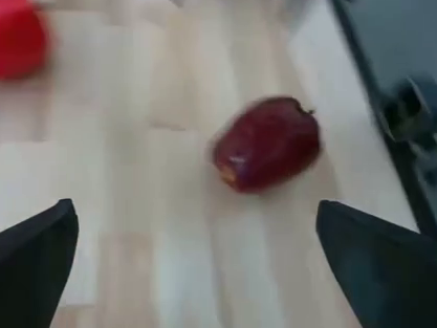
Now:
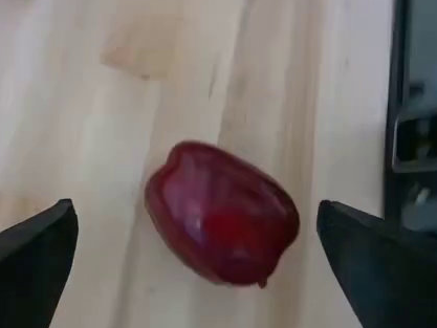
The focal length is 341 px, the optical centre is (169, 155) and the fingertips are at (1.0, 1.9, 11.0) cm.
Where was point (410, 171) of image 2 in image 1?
[405, 139]
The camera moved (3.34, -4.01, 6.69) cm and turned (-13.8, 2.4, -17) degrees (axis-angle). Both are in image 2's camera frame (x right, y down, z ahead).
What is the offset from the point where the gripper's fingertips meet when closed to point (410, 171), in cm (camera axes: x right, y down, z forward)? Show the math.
Same point in image 1: (405, 139)
Lens distortion: small
Corrected for the turn = (405, 139) rotated by (13.8, -2.4, 17) degrees = (395, 125)
Parallax in y = 125 - 171 = -46 px
Pixels from centre = 125 - 155 = -30 px
Depth = (focal length * move down - pixels from centre * move ahead) / parallax = (341 * (-4.01) - (-30) * 6.69) / (-46) = (-1367.41 - (-200.7)) / (-46) = -1166.71 / (-46) = 25.4 cm
Right of the camera ≈ 18.2 cm
Down from the camera ≈ 1.2 cm
From the fingertips = (right, down, depth) - fingertips = (18.2, 1.2, 25.4) - (1.0, 1.9, 11.0) = (17.2, -0.7, 14.4) cm
If I closed now, would that point be between the fingertips? no
